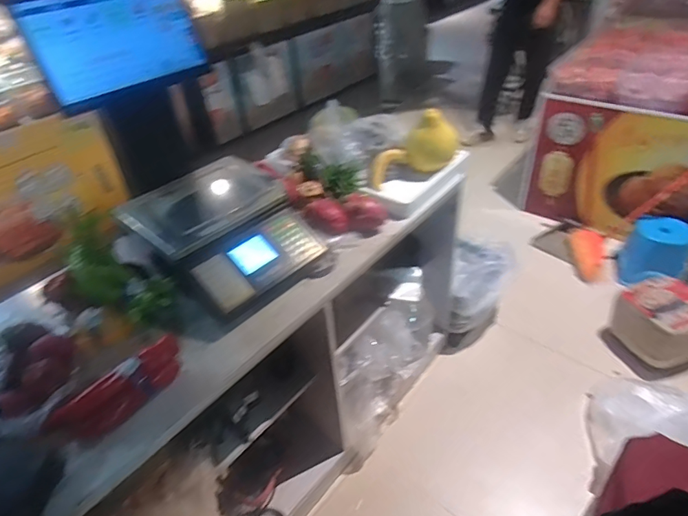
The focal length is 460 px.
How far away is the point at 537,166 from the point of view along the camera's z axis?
2.470 m

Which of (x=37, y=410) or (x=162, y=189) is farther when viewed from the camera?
(x=162, y=189)

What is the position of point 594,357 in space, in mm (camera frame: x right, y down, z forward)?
(943, 374, 1735)

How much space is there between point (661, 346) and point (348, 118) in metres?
1.376

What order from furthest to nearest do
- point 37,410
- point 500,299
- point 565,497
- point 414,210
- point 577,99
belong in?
1. point 577,99
2. point 500,299
3. point 565,497
4. point 414,210
5. point 37,410

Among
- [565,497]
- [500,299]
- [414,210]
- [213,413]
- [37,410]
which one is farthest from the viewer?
[500,299]

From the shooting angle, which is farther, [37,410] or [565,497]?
[565,497]

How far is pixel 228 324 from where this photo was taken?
992 mm

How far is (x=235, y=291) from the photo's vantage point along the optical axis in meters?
0.974

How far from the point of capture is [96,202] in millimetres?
2517

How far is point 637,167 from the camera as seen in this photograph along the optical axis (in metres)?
2.052

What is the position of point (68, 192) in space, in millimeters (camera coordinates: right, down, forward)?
(-1439, -342, 2405)

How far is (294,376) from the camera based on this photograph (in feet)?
4.165

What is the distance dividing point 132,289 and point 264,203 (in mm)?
352

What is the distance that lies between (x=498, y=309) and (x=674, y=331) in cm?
58.2

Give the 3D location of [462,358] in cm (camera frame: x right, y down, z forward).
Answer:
(48.0, 40.9, 187.4)

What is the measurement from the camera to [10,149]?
7.005ft

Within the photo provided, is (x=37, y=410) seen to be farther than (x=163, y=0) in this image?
No

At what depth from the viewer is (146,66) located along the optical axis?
1.036 metres

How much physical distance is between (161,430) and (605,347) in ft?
5.341

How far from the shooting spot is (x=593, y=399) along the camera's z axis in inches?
62.52

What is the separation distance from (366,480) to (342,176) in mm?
1058

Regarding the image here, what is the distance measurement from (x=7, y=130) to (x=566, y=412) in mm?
2644
